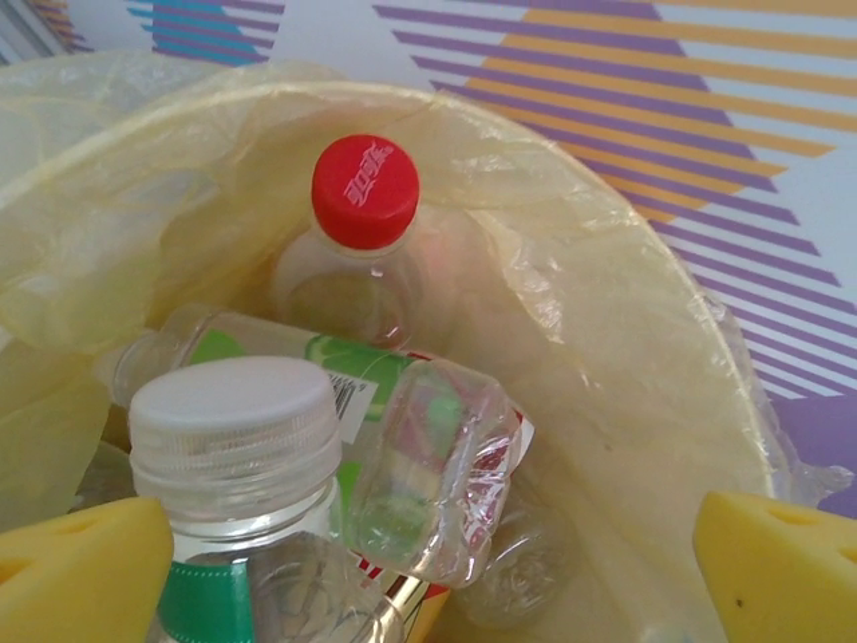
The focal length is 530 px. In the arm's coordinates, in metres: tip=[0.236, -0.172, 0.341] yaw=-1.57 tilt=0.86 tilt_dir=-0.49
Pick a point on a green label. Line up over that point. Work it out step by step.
Green label: pixel (204, 608)
Going straight down, the gripper lands at: (356, 509)
Error right in the image ≈ -0.031 m
Error up in the image ≈ -0.018 m
Image right, in the arm's axes = (cos(yaw), sin(yaw)) = (cos(-1.57), sin(-1.57)) = (0.001, -1.000)
Image up, in the arm's axes = (-sin(yaw), cos(yaw)) = (1.000, 0.001)
Move = error right × image right + error up × image up = -0.031 × (0.001, -1.000) + (-0.018) × (1.000, 0.001) = (-0.018, 0.031) m
New position = tip + move = (0.236, -0.172) + (-0.018, 0.031) = (0.218, -0.141) m
Distance to move = √((-0.018)² + 0.031²) = 0.036 m
Lined up to begin with (within 0.02 m)? 0.036 ≥ 0.02, so no
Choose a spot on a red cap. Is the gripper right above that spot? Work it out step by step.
Red cap: pixel (364, 177)
Going straight down, the gripper lands at: (356, 509)
Error right in the image ≈ -0.001 m
Error up in the image ≈ 0.085 m
Image right, in the arm's axes = (cos(yaw), sin(yaw)) = (cos(-1.57), sin(-1.57)) = (0.001, -1.000)
Image up, in the arm's axes = (-sin(yaw), cos(yaw)) = (1.000, 0.001)
Move = error right × image right + error up × image up = -0.001 × (0.001, -1.000) + 0.085 × (1.000, 0.001) = (0.085, 0.001) m
New position = tip + move = (0.236, -0.172) + (0.085, 0.001) = (0.321, -0.171) m
Distance to move = √(0.085² + 0.001²) = 0.085 m
Lined up (within 0.02 m)? 0.085 ≥ 0.02, so no
